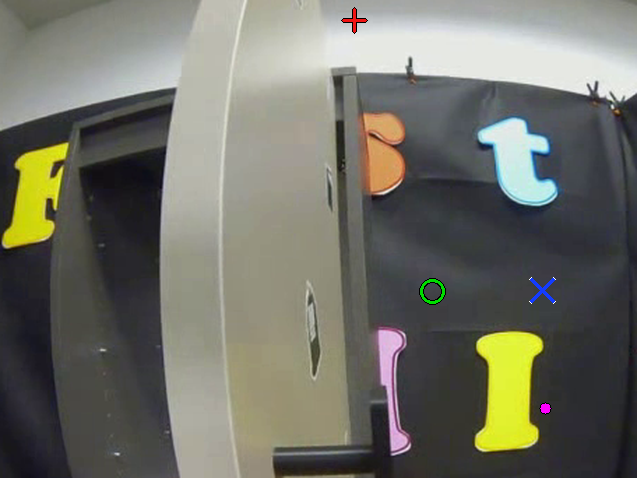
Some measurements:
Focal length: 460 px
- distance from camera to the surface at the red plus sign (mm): 1215
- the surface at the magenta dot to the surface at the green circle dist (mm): 412
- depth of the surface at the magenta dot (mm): 876
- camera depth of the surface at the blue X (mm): 940
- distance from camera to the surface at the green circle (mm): 950
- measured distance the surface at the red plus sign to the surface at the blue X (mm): 1010
